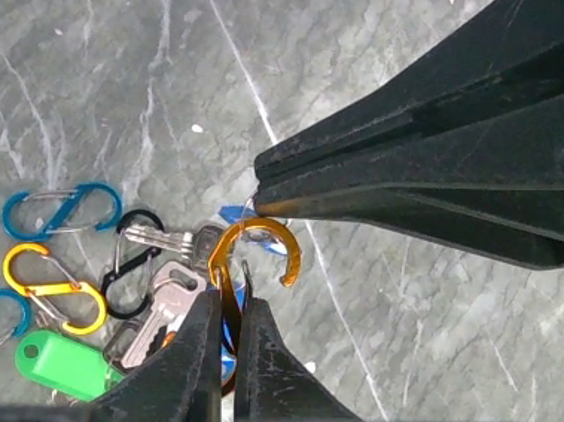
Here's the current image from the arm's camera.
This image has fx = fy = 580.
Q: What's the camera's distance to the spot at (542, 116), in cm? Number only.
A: 9.9
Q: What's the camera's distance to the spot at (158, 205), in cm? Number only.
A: 27.3
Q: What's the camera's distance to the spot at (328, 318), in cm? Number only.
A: 29.6
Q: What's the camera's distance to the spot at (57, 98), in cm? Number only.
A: 26.3
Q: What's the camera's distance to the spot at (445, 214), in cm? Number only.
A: 14.9
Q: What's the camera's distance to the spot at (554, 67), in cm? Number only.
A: 10.0
